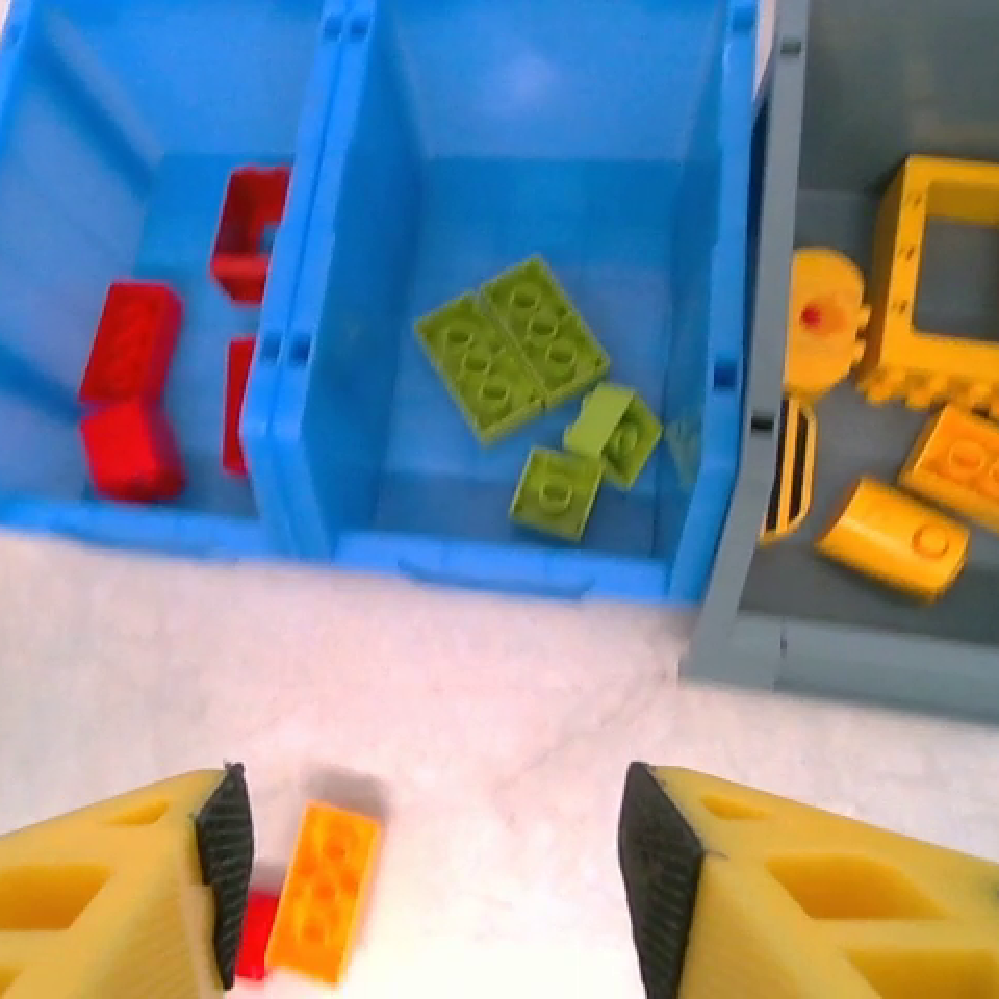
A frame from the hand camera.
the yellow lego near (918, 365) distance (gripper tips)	320 mm
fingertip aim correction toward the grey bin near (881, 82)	right by 177 mm, up by 80 mm
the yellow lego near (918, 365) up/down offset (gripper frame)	down by 22 mm
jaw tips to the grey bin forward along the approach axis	290 mm
